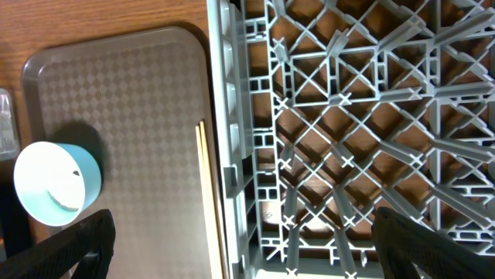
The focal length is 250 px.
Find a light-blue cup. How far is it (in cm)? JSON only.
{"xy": [57, 174], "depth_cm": 38.4}
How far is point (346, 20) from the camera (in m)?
0.270
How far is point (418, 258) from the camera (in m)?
0.068
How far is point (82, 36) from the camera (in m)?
0.364
